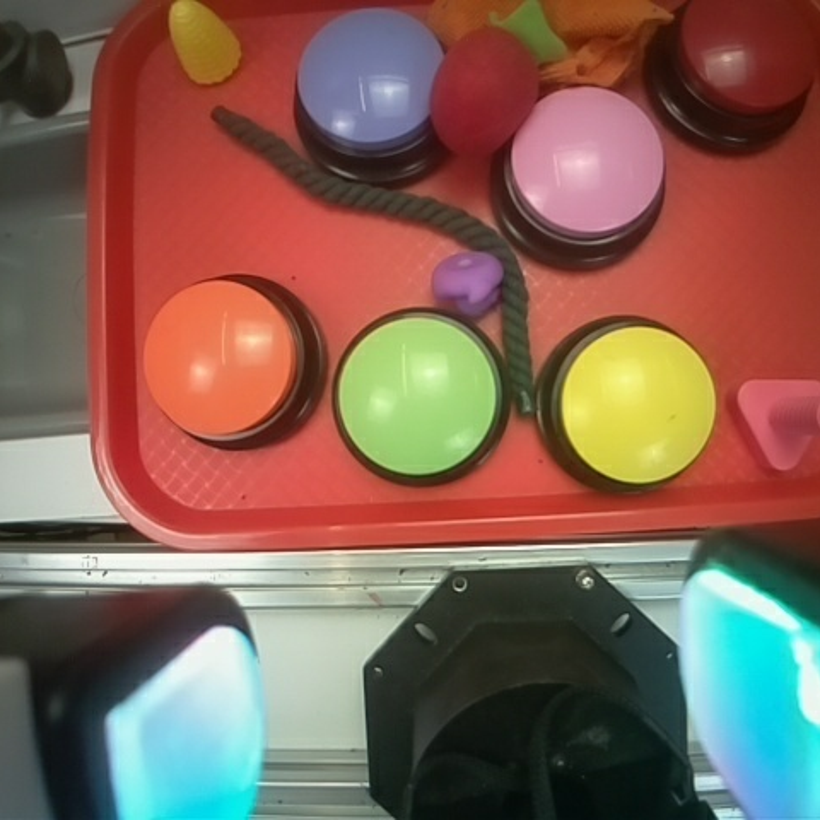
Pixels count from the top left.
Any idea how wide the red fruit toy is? I'd put it at 1.7 inches.
